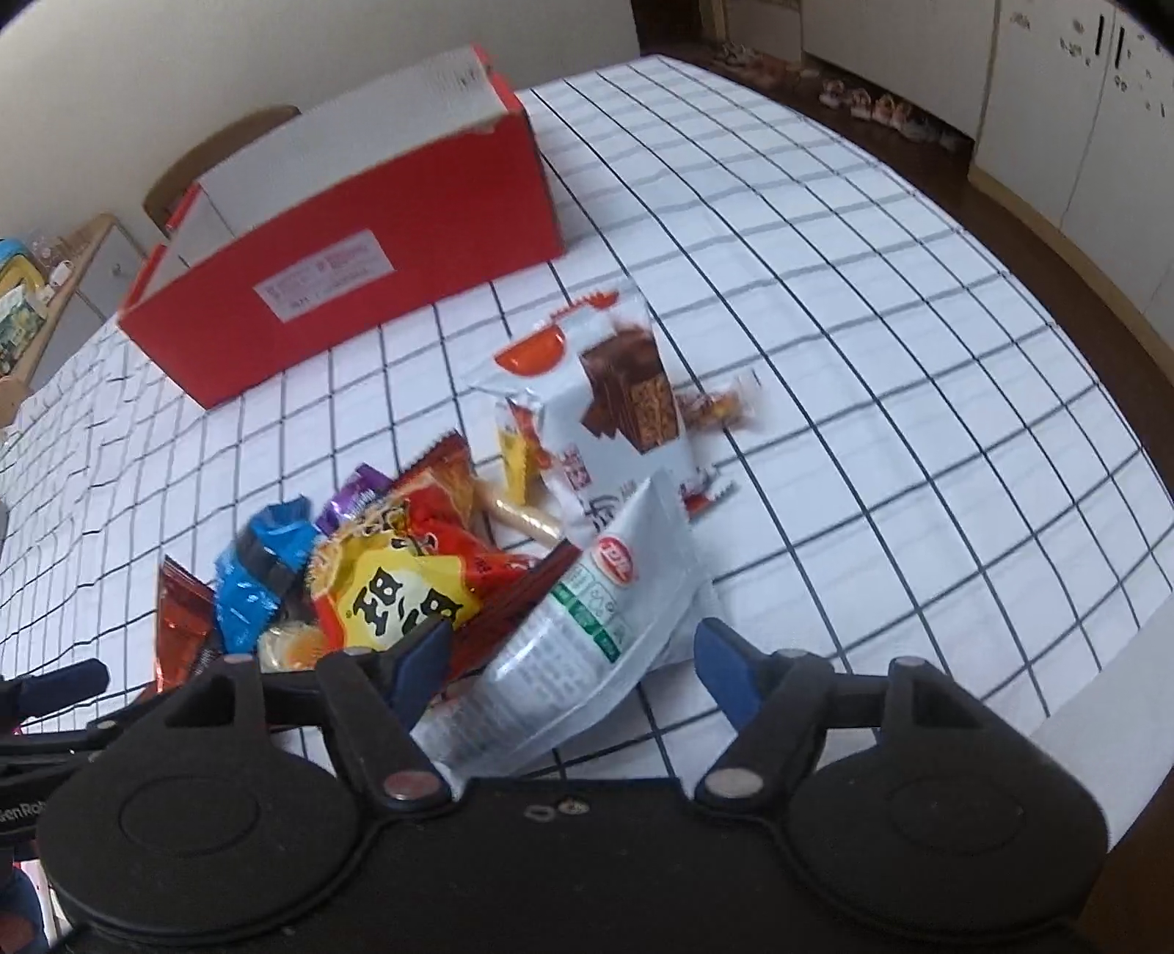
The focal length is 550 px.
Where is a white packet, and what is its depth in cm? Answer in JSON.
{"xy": [605, 624], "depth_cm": 15.2}
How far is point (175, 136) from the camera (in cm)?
71.0
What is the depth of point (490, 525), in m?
0.23
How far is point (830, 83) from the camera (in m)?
1.60
